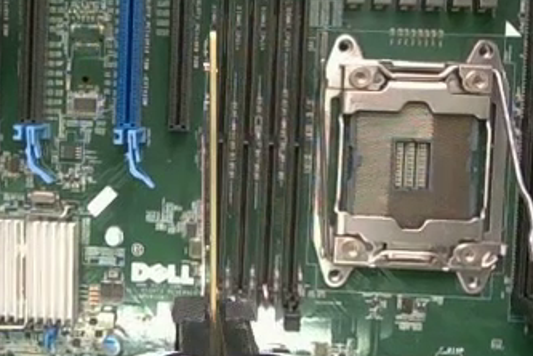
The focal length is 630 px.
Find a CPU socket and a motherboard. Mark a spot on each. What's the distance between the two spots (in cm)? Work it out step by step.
CPU socket: pixel (410, 164), depth ~ 25.5 cm
Motherboard: pixel (300, 56), depth ~ 25.7 cm
Offset in the image plane ~ 6.2 cm
Depth offset = 25.7 - 25.5 = 0.2 cm
Total distance = sqrt(offset in the image plane**2 + depth offset**2) = sqrt(6.2**2 + 0.2**2) = 6.2 cm
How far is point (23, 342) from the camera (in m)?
0.27
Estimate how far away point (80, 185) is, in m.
0.27
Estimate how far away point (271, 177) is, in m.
0.26
